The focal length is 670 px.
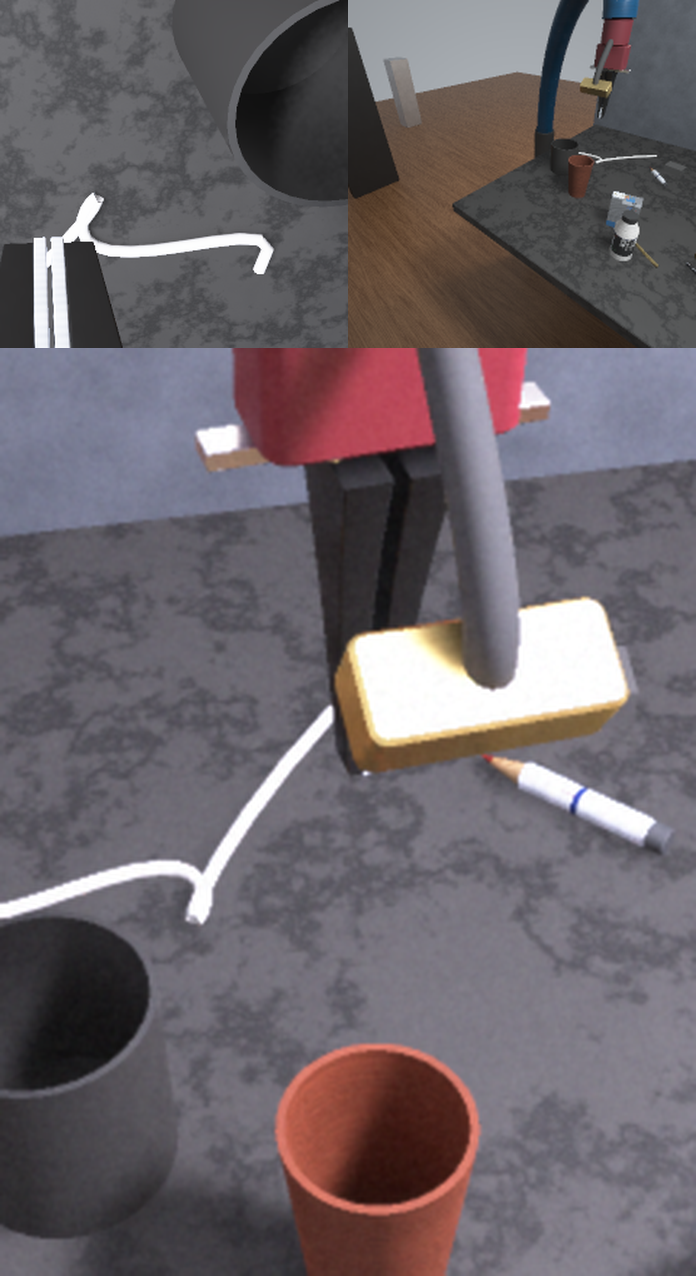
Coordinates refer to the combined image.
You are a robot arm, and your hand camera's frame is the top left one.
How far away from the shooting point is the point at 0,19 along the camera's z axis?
0.311 metres

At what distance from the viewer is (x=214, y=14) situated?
0.277 meters

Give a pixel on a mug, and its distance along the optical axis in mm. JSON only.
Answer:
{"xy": [331, 70], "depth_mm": 352}

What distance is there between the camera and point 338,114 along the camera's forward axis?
33.0cm

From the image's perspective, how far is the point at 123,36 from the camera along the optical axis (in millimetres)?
330
